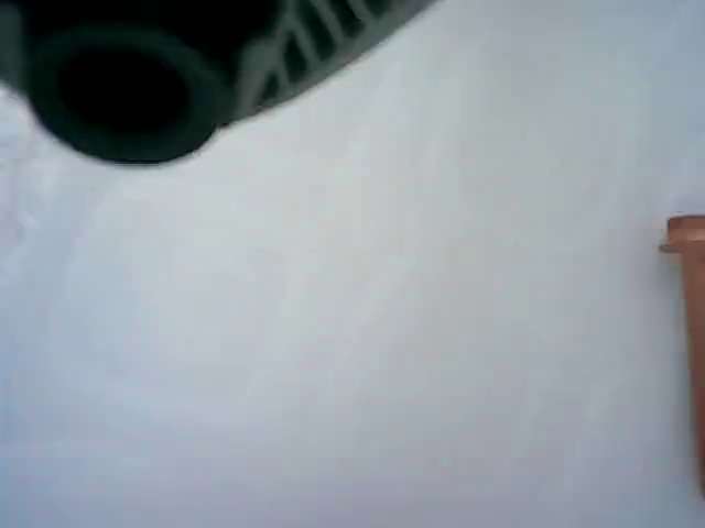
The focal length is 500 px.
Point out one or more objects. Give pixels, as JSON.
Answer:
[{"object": "black sleeve", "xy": [122, 92]}]

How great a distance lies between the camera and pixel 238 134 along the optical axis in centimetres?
27.6

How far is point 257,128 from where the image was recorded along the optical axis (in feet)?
0.90
